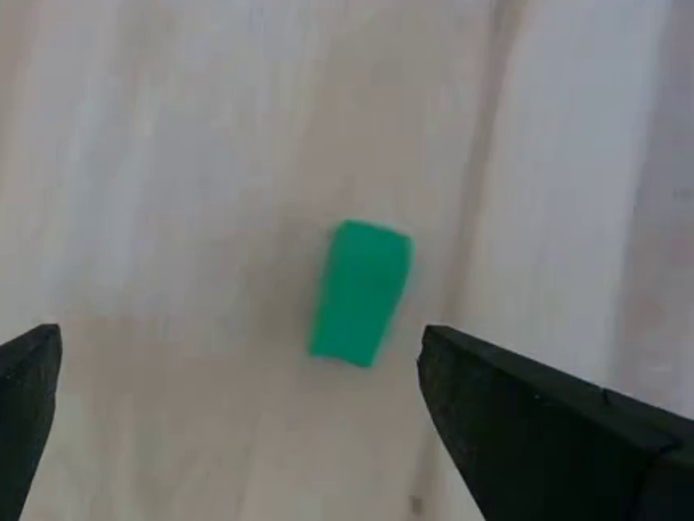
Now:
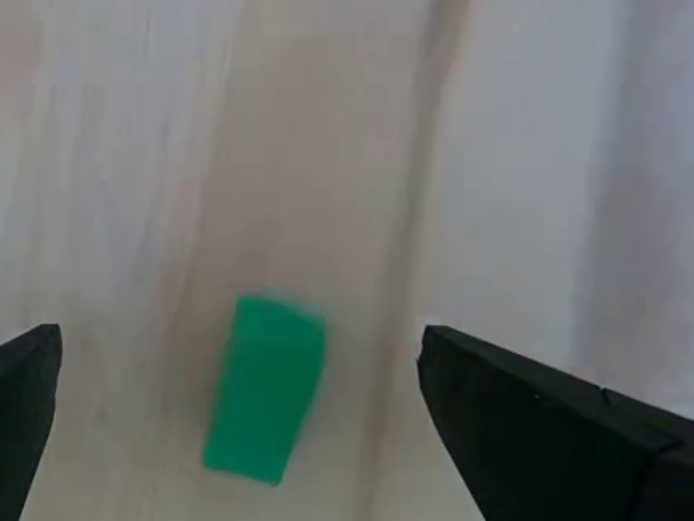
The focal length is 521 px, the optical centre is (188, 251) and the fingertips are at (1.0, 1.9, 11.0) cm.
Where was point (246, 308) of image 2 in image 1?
[341, 231]
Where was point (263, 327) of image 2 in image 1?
[356, 246]
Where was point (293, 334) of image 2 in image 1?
[382, 250]
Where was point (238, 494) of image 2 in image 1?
[336, 375]
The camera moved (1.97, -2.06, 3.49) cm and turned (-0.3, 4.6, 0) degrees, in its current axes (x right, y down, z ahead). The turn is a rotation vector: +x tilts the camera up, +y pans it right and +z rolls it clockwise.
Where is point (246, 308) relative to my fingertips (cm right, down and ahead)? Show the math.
In image 1: (341, 231)
Lens distortion: small
Without the rotation = (341, 231) rotated by (0.3, -4.6, 0) degrees = (297, 229)
Disparity in y = 229 − 308 = -79 px
Pixels from centre = 229 − 251 = -22 px
Depth = (focal length × move down − pixels from centre × move ahead) / disparity = (521 × (-2.06) − (-22) × 3.49) / (-79) = (-1073.26 − (-76.78)) / (-79) = -996.48 / (-79) = 12.6 cm
Right of the camera = (x − centre x) × depth / focal length = (246 − 188) × 12.6 / 521 = 1.4 cm
Down from the camera = (y − centre y) × depth / focal length = (308 − 251) × 12.6 / 521 = 1.4 cm
From the fingertips = (right, down, depth) − fingertips = (1.4, 1.4, 12.6) − (1.0, 1.9, 11.0) = (0.4, -0.5, 1.6) cm
Is that point where the fingertips would close? no
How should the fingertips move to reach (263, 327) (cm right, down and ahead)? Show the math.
In image 1: (356, 246)
Lens distortion: small
Without the rotation = (356, 246) rotated by (0.3, -4.6, 0) degrees = (311, 243)
Disparity in y = 243 − 327 = -84 px
Pixels from centre = 243 − 251 = -8 px
Depth = (focal length × move down − pixels from centre × move ahead) / disparity = (521 × (-2.06) − (-8) × 3.49) / (-84) = (-1073.26 − (-27.92)) / (-84) = -1045.34 / (-84) = 12.4 cm
Right of the camera = (x − centre x) × depth / focal length = (263 − 188) × 12.4 / 521 = 1.8 cm
Down from the camera = (y − centre y) × depth / focal length = (327 − 251) × 12.4 / 521 = 1.8 cm
From the fingertips = (right, down, depth) − fingertips = (1.8, 1.8, 12.4) − (1.0, 1.9, 11.0) = (0.8, -0.1, 1.4) cm
Is that point where the fingertips would close? maybe
